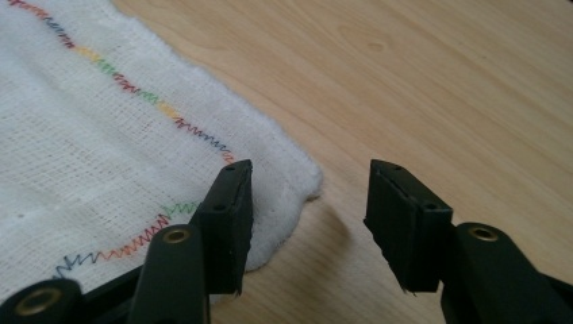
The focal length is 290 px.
straight-line distance the cloth at [87, 135] to the spot at [550, 259] - 0.205 meters
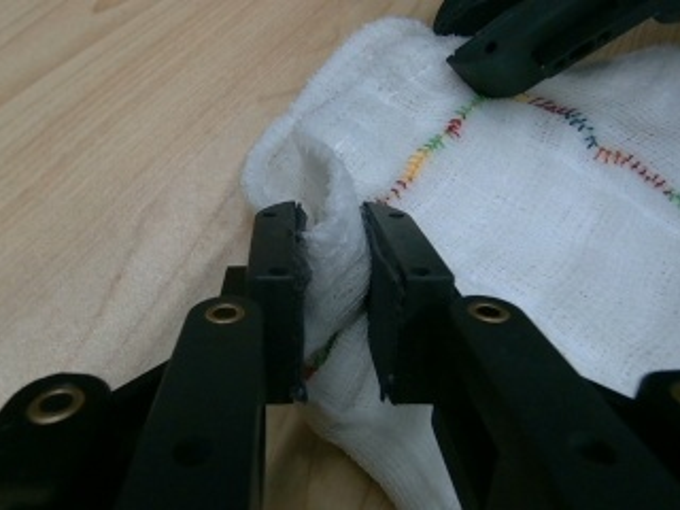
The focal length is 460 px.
straight-line distance the spot at [275, 489] to the cloth at [330, 241] - 0.053 meters
